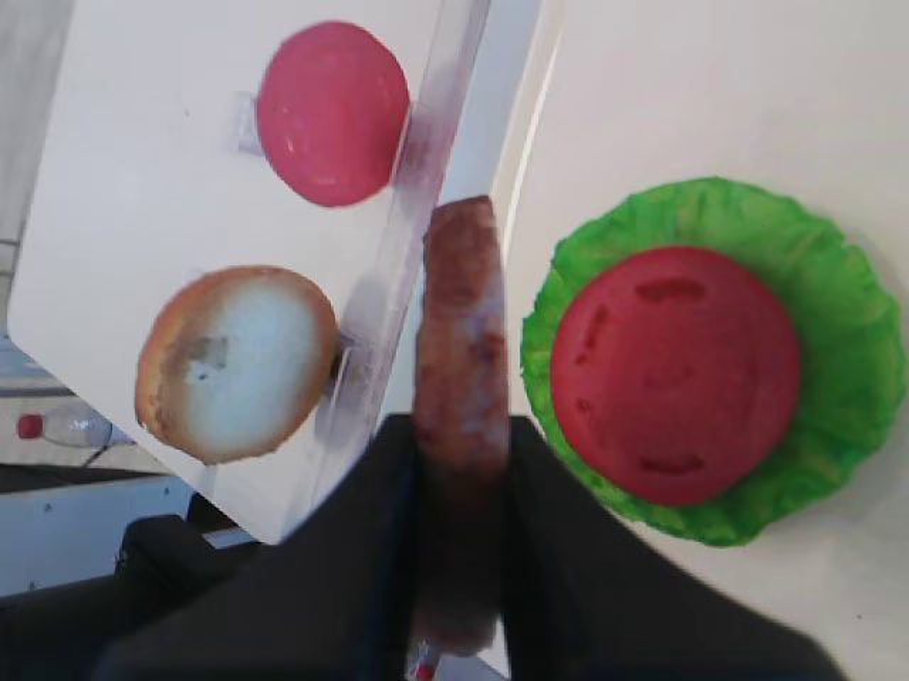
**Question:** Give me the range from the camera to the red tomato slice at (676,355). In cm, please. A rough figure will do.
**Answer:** 22

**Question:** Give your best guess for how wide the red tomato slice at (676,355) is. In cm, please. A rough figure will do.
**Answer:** 8

